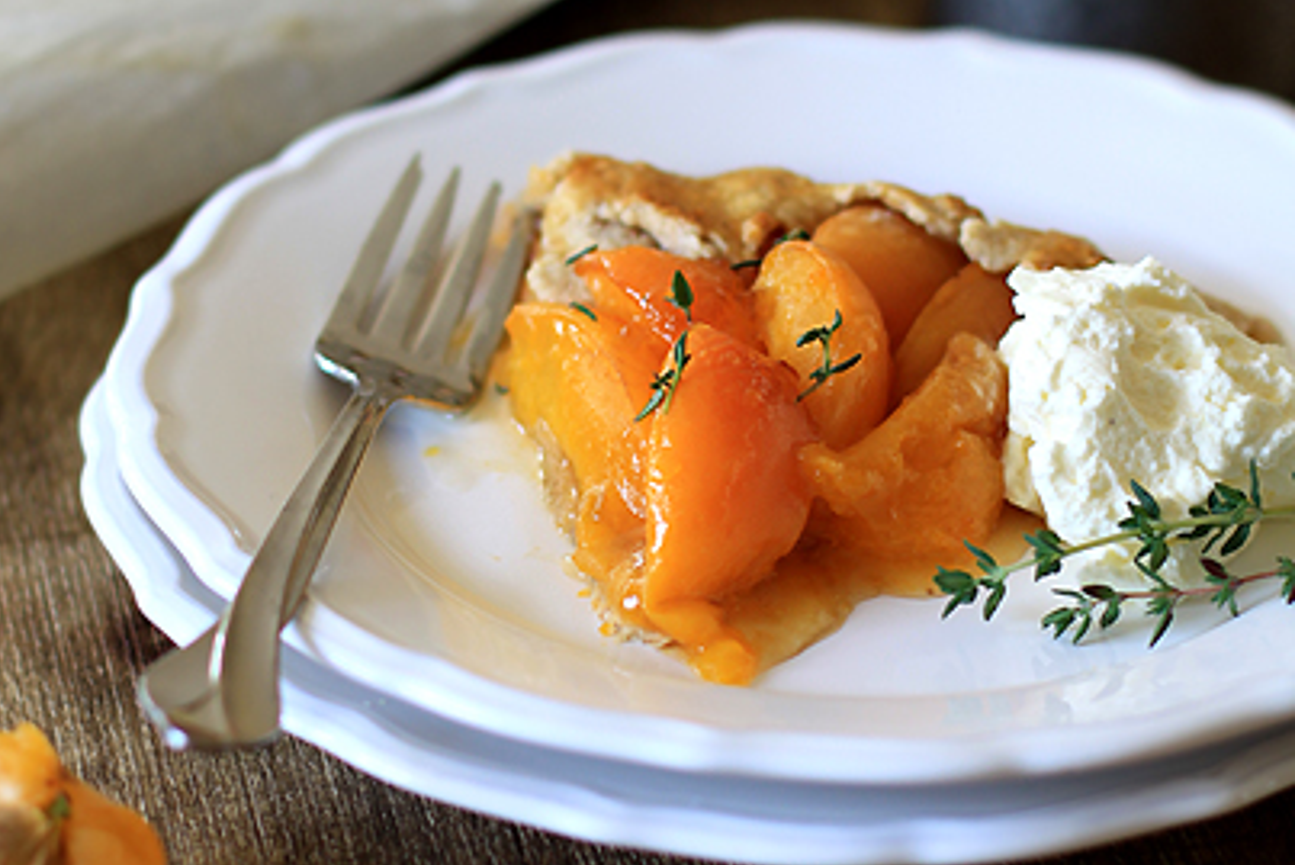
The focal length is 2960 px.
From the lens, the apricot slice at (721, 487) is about 18.9 inches away.
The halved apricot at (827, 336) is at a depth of 19.6 inches.
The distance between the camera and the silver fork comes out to 20.9 inches.
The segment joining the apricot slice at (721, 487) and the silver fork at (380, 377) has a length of 3.1 inches.
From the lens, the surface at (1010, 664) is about 18.5 inches away.
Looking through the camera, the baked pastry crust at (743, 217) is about 21.5 inches away.
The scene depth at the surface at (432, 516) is 20.0 inches.
